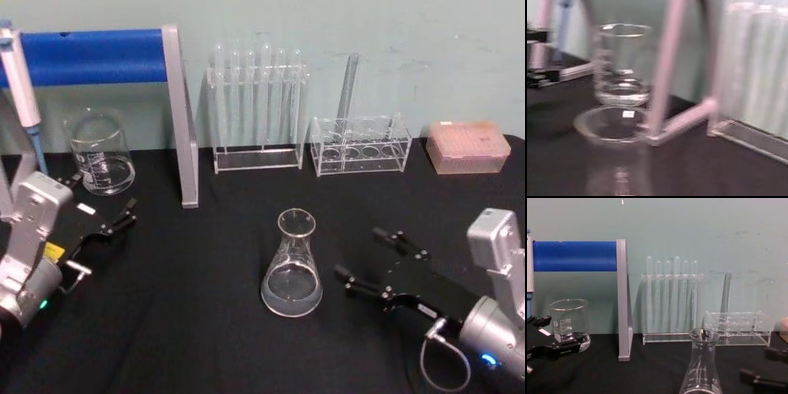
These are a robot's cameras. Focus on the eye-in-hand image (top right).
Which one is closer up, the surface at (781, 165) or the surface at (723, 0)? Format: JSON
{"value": "surface at (781, 165)"}

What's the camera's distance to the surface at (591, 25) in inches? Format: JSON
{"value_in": 27.3}

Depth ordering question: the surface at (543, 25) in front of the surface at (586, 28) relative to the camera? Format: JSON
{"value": true}

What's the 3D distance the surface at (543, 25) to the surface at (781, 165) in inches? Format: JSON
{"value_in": 16.7}

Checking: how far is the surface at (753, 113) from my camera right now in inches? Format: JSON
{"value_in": 20.9}

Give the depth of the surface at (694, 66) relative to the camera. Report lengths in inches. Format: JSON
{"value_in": 23.3}

